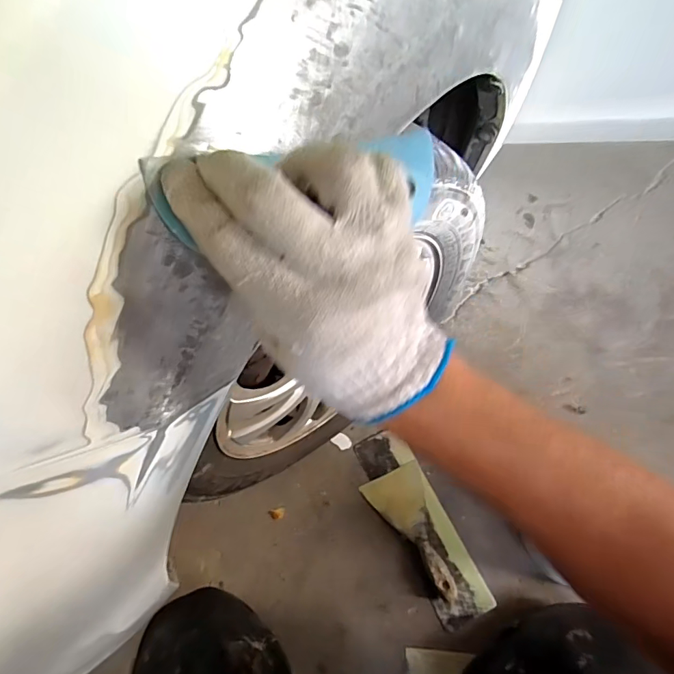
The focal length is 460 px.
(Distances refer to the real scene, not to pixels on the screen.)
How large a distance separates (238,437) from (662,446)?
70.4cm

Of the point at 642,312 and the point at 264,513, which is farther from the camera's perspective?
the point at 642,312

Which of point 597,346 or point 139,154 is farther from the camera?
point 597,346

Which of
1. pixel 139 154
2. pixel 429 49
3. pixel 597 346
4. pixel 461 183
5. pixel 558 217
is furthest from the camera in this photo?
pixel 558 217

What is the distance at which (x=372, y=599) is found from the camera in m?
0.70

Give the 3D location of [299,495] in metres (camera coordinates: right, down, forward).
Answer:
(-0.063, 0.266, 0.768)

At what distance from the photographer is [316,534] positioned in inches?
29.36

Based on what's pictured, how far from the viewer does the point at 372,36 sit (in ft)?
0.83

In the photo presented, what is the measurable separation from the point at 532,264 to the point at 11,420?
3.267 ft

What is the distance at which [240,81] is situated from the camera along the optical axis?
0.676ft

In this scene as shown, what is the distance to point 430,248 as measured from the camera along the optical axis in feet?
1.92

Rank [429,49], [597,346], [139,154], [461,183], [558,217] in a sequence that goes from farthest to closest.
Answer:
[558,217], [597,346], [461,183], [429,49], [139,154]

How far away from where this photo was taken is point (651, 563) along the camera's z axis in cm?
20.8

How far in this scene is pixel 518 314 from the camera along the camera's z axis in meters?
0.93

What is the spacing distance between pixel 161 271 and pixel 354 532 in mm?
649

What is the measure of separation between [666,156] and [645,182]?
9.1cm

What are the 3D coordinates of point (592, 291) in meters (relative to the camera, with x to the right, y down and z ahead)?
(0.527, -0.094, 0.947)

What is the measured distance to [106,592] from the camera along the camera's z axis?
32.1cm

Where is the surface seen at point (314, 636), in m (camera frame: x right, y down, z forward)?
(-0.033, 0.447, 0.684)

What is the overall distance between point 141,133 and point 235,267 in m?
0.07

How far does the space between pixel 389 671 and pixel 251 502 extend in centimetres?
31.8

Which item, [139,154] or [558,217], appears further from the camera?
[558,217]

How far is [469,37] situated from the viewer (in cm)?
34.8
